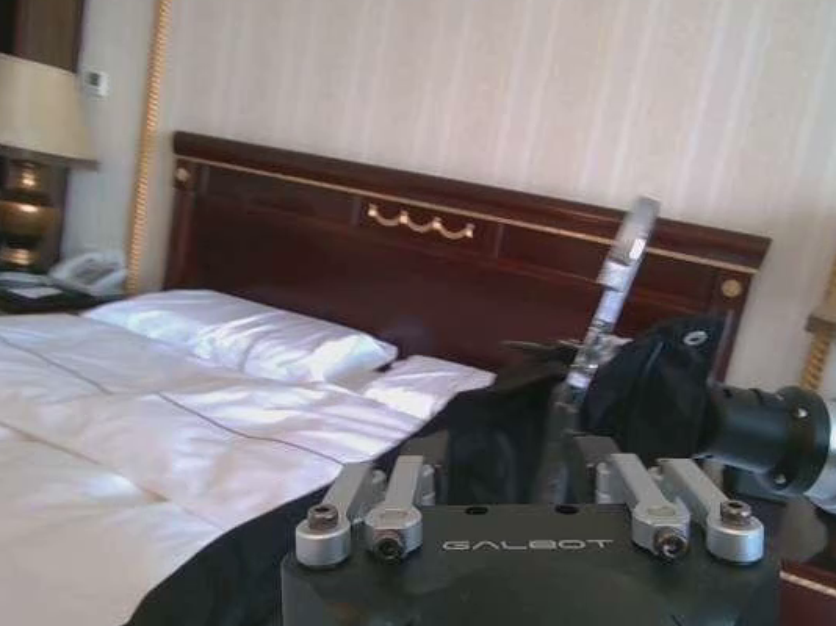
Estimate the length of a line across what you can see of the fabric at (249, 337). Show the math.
True span ≈ 78.4 cm
Edge pixels: (117, 302), (371, 370)
Span in the image = √((371 - 117)² + (370 - 302)²) = 263 px
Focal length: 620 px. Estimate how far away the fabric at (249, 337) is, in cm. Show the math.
Depth = focal length × true span / span in the image = 620 × 78.4 / 263 = 184.8 cm
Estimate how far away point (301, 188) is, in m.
2.03
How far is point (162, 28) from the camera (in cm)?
223.1
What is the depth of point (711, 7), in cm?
164.7
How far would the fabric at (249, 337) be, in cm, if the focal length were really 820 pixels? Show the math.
Depth = focal length × true span / span in the image = 820 × 78.4 / 263 = 244.4 cm
